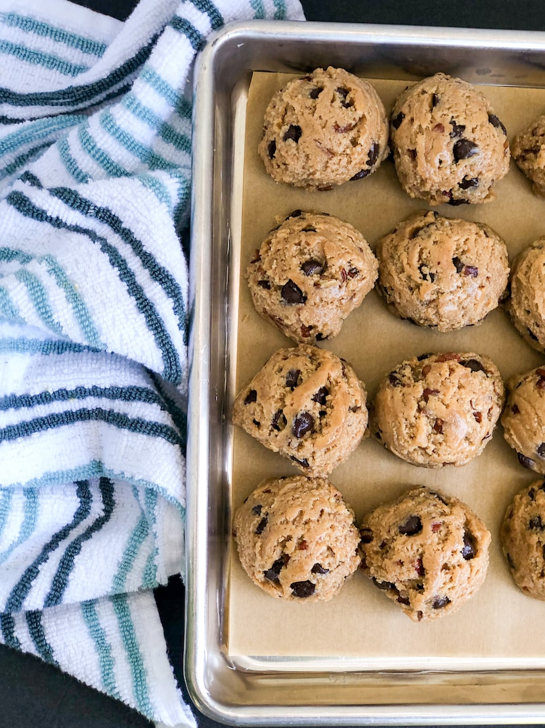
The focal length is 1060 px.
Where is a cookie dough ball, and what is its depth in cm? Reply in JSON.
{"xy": [305, 408], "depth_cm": 39.4}
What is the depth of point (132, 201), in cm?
40.4
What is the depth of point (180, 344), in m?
0.405
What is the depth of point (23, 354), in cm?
41.4
